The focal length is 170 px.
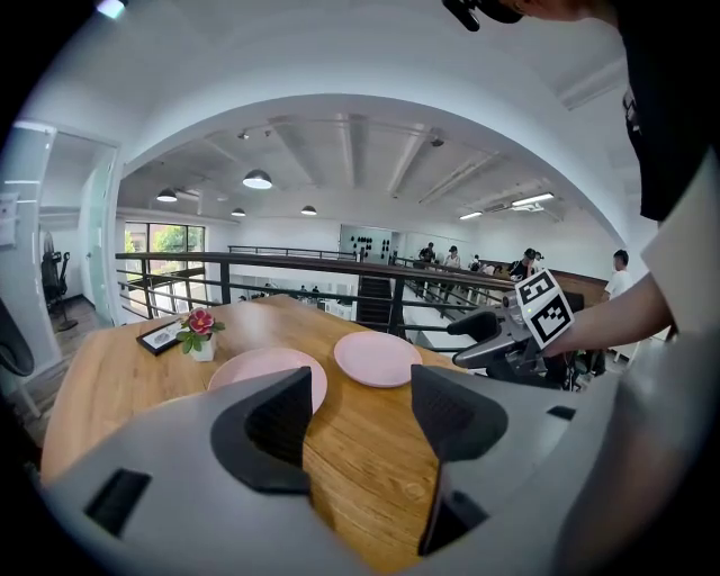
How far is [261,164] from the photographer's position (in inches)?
136.30

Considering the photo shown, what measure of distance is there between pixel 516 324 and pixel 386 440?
288 millimetres

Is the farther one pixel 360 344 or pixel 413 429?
pixel 360 344

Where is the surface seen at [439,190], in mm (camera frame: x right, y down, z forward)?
(2354, -2931, 4397)

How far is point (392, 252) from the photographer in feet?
21.30

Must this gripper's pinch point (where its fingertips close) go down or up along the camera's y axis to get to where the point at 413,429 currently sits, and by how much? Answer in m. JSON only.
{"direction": "down", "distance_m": 0.216}

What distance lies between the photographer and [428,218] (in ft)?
18.72

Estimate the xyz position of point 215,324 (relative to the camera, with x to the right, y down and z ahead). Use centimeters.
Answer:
(-37.1, 9.2, 35.3)

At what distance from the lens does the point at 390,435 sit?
24.9cm

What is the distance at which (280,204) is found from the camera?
5244mm

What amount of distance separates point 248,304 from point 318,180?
5455mm

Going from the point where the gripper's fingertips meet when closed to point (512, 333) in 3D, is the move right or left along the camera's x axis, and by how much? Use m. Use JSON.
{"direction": "right", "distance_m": 0.215}

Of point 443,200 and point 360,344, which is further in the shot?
point 443,200

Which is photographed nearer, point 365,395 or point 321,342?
point 365,395

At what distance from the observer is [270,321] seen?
2.062 ft

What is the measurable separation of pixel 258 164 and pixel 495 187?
6.25m

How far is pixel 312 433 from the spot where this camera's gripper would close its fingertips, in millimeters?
256

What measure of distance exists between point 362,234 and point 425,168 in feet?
10.33

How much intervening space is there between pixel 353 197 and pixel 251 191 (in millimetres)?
3625

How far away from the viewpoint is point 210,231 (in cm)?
449.5

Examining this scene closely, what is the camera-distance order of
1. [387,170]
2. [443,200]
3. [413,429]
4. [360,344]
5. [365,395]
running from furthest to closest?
[443,200]
[387,170]
[360,344]
[365,395]
[413,429]

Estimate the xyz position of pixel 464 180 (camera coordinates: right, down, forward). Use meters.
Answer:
(2.732, -2.858, 3.628)

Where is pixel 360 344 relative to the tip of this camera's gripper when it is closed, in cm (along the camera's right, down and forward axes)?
(-0.7, 12.5, 41.2)

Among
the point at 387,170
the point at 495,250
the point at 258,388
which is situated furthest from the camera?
the point at 495,250

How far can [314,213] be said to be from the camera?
511.2 centimetres

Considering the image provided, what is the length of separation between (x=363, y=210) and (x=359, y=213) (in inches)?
6.91

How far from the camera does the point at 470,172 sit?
3015 millimetres
